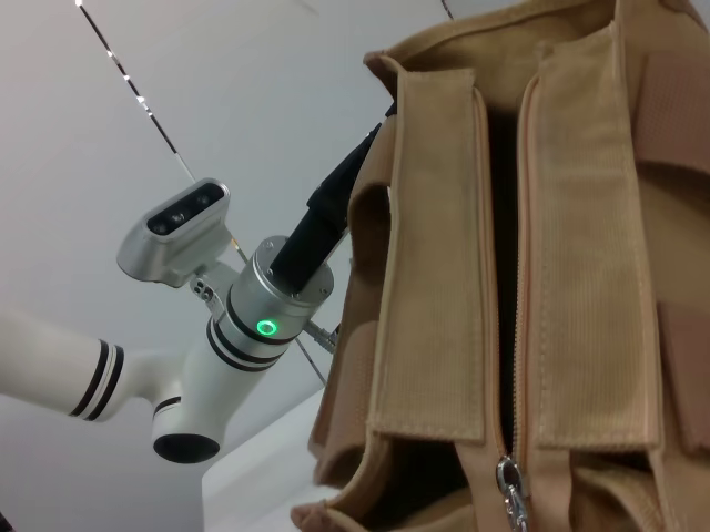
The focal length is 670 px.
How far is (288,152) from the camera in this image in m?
0.850

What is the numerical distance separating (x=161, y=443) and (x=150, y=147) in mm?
411

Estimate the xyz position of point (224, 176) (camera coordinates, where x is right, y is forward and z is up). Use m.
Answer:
(-0.170, 0.826, 0.112)

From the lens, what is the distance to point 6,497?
772mm

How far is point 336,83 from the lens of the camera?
867mm

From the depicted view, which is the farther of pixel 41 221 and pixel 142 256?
pixel 41 221

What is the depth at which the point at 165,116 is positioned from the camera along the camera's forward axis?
31.66 inches

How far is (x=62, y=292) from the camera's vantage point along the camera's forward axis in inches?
30.40

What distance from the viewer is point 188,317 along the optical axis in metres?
0.816

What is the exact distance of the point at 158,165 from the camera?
80.1 cm

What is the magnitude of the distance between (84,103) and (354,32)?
342 mm

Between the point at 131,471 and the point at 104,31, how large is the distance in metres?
0.518

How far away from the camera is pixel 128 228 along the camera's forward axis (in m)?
0.793

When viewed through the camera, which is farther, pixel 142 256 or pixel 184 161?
pixel 184 161

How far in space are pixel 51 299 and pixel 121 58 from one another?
0.290 m

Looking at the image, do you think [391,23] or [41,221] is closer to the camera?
[41,221]

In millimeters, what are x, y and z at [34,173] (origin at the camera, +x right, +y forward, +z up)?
(-367, 761, 106)
